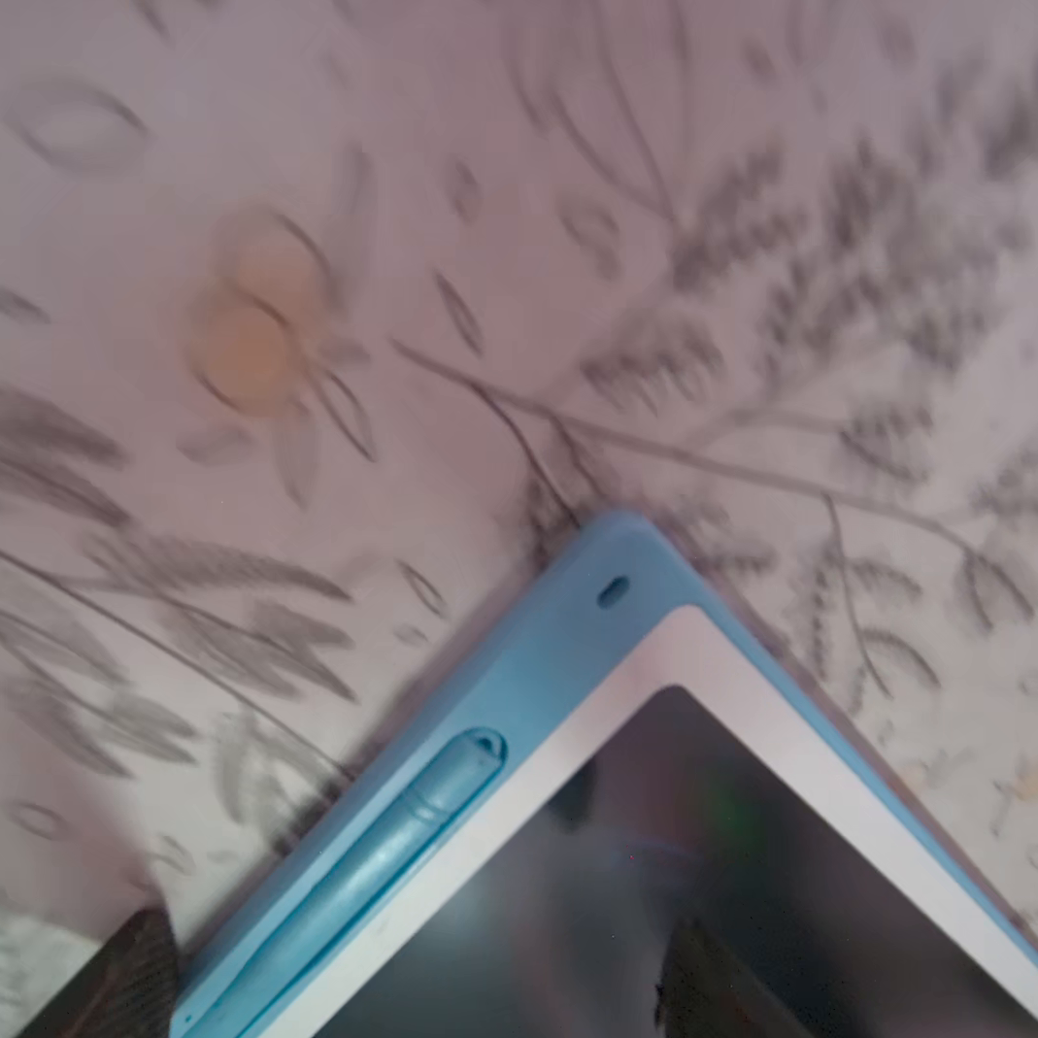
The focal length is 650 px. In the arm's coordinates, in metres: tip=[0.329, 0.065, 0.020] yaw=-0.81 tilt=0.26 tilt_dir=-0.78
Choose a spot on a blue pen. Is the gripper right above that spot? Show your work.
Blue pen: at (410, 824)
Where the gripper would land: (430, 912)
Error right in the image ≈ -0.002 m
Error up in the image ≈ 0.017 m
Image right, in the arm's axes = (cos(yaw), sin(yaw)) = (cos(-0.81), sin(-0.81)) = (0.689, -0.724)
Image up, in the arm's axes = (-sin(yaw), cos(yaw)) = (0.724, 0.689)
Move = error right × image right + error up × image up = -0.002 × (0.689, -0.724) + 0.017 × (0.724, 0.689) = (0.011, 0.013) m
New position = tip + move = (0.329, 0.065) + (0.011, 0.013) = (0.340, 0.078) m
Distance to move = √(0.011² + 0.013²) = 0.017 m
Lined up (within 0.02 m)? 0.017 < 0.02, so yes
